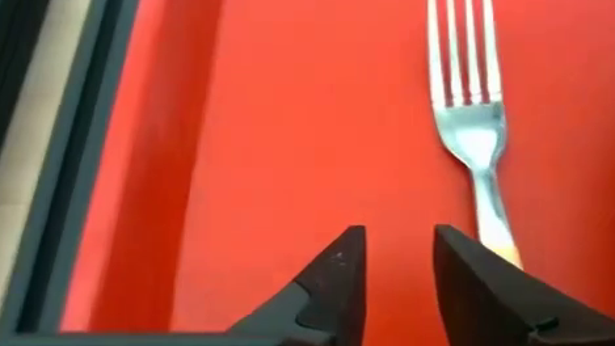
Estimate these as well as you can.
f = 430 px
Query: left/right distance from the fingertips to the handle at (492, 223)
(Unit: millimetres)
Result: right by 31 millimetres
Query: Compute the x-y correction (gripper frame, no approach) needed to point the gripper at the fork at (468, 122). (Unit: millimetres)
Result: right by 27 millimetres and up by 23 millimetres
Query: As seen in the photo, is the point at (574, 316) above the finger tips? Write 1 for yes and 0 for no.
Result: 0
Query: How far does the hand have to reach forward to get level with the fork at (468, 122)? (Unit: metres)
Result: ~0.048 metres
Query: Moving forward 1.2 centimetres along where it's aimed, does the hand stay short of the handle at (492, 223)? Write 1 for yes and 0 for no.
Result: 1
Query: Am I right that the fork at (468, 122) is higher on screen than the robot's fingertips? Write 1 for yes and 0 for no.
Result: 1
